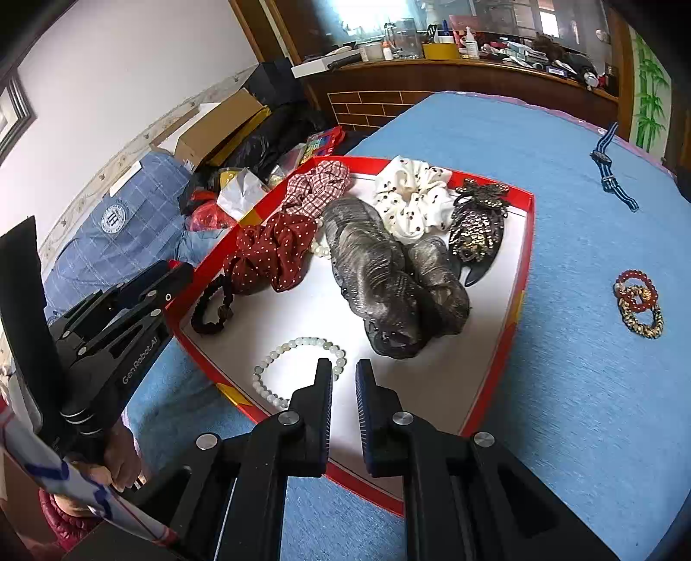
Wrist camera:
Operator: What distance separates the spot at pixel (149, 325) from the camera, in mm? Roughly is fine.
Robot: 112
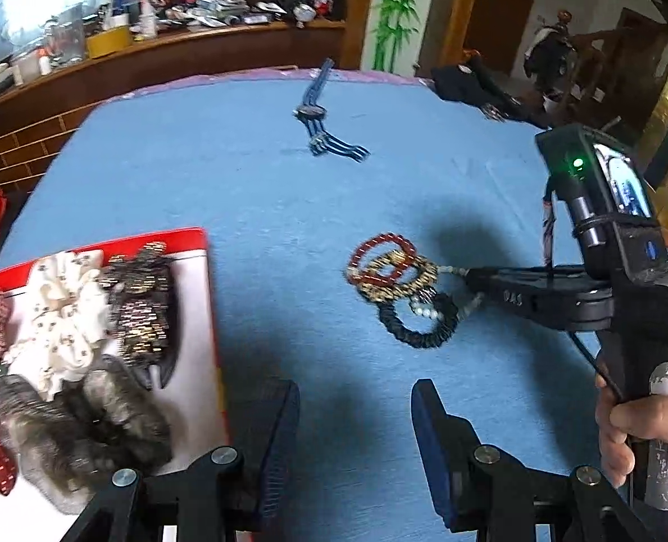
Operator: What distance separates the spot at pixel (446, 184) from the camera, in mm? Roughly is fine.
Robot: 361
